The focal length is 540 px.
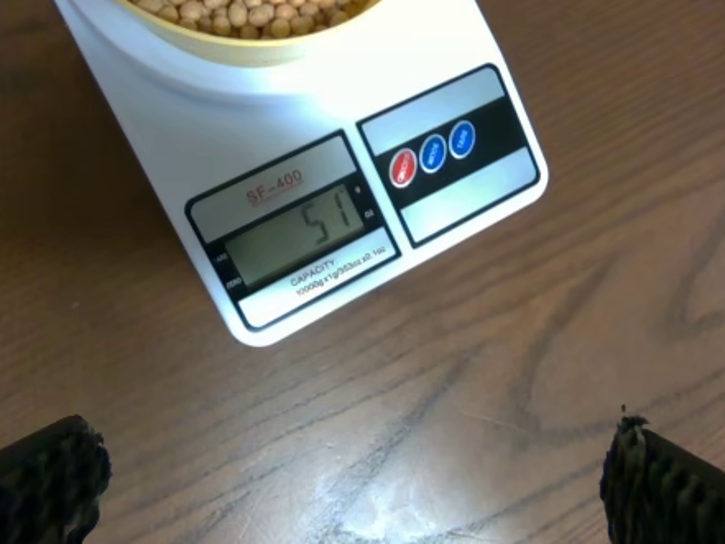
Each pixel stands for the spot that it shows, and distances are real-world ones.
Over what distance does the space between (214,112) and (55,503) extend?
14.6cm

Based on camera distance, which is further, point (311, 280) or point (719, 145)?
point (719, 145)

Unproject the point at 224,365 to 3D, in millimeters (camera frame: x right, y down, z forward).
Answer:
(-55, 38, 214)

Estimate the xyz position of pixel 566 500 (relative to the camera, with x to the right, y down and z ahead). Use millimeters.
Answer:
(93, 104, 243)

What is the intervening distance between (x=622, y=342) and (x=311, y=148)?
0.172m

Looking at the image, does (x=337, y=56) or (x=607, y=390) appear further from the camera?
(x=607, y=390)

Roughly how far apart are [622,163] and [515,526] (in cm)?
17.8

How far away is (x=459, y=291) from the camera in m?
0.237

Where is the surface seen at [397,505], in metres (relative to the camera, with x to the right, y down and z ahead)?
(0.015, 0.099, 0.226)

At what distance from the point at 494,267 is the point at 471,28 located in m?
0.102

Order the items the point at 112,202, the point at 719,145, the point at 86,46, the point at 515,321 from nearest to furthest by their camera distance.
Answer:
1. the point at 86,46
2. the point at 112,202
3. the point at 515,321
4. the point at 719,145

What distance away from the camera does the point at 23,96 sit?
0.204 m

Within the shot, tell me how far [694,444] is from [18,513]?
11.19 inches

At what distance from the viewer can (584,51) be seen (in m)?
0.258

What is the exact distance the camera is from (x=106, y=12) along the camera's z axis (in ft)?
0.584

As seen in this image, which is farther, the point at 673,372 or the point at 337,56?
the point at 673,372

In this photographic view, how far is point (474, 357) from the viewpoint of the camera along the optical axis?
0.237 metres

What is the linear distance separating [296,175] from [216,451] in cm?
11.3

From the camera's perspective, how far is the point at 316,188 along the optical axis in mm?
206

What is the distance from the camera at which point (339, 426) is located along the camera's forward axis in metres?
0.223

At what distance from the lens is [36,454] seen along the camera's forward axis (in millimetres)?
79

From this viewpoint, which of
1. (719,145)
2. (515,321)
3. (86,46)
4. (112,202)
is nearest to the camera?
(86,46)

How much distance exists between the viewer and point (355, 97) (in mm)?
208
